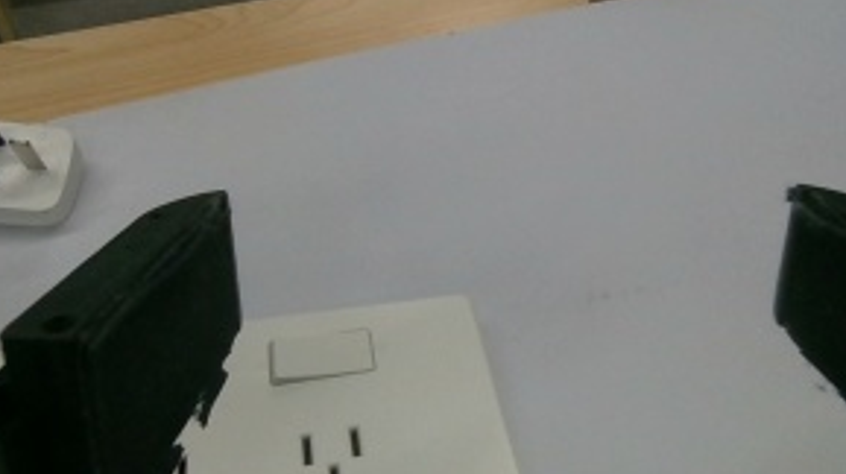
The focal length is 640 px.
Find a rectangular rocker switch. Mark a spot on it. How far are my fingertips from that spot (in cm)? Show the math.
Where the fingertips would meet: pixel (493, 223), depth ≈ 11.4 cm
Rectangular rocker switch: pixel (320, 355), depth ≈ 18.5 cm
Ahead = object depth − fingertip depth = 18.5 − 11.4 = 7.1 cm
Right of the fingertips ≈ -4.4 cm
Down from the fingertips ≈ 4.3 cm
Distance = √(ahead² + right² + down²) = √(7.1² + (-4.4)² + 4.3²) = 9.4 cm
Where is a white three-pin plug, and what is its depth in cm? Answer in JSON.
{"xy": [16, 177], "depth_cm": 22.4}
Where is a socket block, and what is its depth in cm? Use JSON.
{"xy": [384, 446], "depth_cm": 17.0}
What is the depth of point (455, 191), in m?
0.27
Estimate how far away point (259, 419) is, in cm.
17.1
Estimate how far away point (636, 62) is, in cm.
35.3
